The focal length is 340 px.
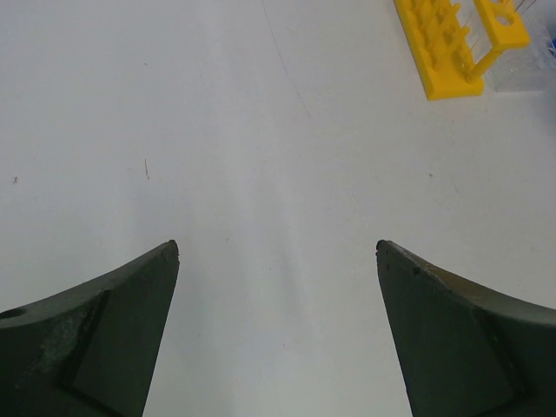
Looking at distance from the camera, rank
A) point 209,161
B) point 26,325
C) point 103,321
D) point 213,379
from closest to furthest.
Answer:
point 26,325
point 103,321
point 213,379
point 209,161

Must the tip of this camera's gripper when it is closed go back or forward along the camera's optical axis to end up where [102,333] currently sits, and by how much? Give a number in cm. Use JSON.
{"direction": "back", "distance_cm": 6.1}

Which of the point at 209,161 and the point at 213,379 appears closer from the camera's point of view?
the point at 213,379

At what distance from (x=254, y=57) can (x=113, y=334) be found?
418 mm

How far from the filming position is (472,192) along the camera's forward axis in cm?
40.9

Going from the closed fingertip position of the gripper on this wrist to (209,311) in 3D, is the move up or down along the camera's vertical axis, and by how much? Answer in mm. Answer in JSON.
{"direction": "down", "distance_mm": 83}

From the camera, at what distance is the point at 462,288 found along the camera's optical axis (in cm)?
9.0

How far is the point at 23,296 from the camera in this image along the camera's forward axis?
330 mm

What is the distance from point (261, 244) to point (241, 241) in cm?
2.3

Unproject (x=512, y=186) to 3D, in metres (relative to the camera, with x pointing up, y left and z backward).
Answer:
(0.031, -0.288, -0.417)

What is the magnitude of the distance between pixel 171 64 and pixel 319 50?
0.194 m

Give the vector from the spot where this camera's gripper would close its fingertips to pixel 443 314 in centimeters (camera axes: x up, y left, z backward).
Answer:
(-0.9, -4.4, 6.2)

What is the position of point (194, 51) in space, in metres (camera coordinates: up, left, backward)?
(0.205, 0.112, -0.434)

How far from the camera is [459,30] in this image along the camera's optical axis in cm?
42.2

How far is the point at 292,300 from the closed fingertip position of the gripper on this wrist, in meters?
0.217

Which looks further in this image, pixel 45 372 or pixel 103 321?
pixel 103 321

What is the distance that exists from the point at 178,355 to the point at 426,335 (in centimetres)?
28.8

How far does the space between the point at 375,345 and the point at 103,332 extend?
313 millimetres

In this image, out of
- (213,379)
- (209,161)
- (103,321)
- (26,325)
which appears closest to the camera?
(26,325)

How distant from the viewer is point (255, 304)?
0.348m

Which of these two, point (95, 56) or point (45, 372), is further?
point (95, 56)

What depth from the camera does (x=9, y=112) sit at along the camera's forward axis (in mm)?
387

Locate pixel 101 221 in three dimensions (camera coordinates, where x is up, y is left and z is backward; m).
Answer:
(-0.011, 0.191, -0.359)

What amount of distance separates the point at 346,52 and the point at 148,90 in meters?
0.263

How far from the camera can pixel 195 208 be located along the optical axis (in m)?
0.372

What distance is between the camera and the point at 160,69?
421 mm

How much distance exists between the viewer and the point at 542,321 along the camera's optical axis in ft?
0.202
